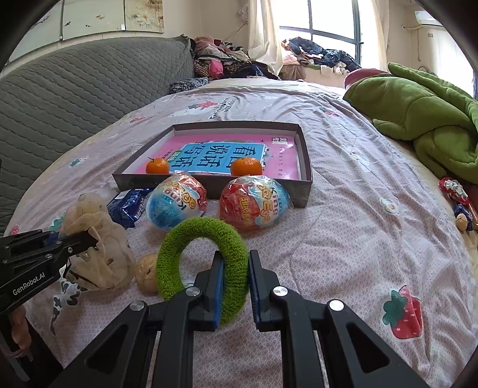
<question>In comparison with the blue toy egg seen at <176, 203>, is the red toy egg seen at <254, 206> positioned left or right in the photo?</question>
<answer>Right</answer>
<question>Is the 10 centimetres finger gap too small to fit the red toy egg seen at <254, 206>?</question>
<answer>Nope</answer>
